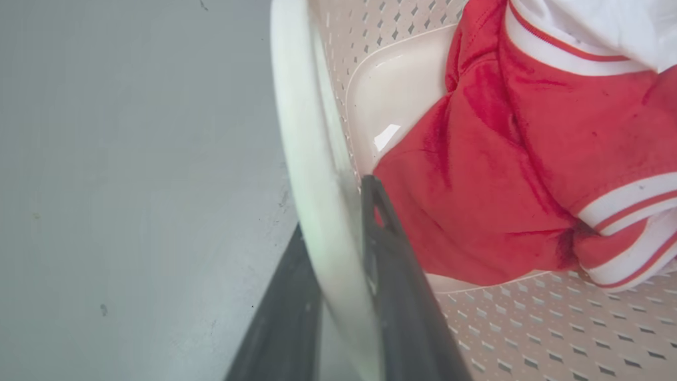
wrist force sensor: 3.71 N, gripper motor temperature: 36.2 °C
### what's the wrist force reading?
3.71 N

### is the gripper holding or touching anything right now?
it looks like its jaws are straddling the rim of the basket.

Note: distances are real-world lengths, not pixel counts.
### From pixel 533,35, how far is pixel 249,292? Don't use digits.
Ten inches

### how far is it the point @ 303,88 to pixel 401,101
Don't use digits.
Seven inches

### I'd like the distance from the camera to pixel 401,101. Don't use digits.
Nine inches

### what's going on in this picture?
a dark gripper is at the rim of a pale perforated basket with red and white striped-trim fabric inside, next to a plain grey surface.

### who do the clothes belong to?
can't tell that from a photo.

